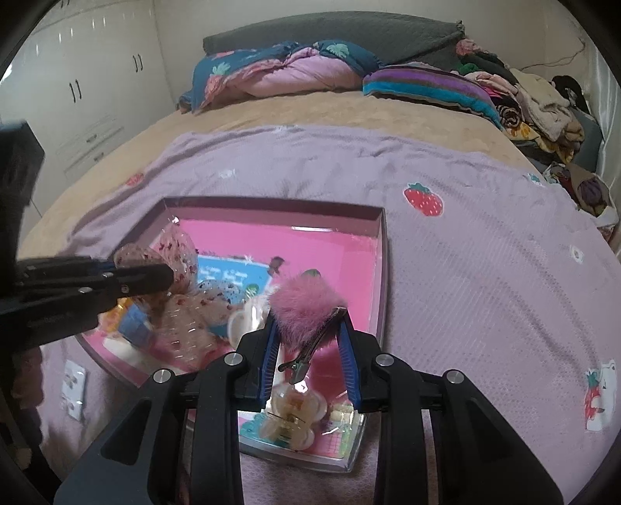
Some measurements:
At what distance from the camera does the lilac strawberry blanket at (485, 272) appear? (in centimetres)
Approximately 19.2 cm.

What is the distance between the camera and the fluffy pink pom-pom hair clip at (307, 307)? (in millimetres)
Its depth is about 103 mm.

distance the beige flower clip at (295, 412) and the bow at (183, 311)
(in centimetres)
Approximately 10.9 cm.

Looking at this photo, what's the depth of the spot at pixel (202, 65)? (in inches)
It's about 35.9 in away.

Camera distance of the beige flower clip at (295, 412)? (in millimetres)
119 mm.

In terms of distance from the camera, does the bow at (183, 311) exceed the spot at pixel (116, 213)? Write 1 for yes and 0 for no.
0

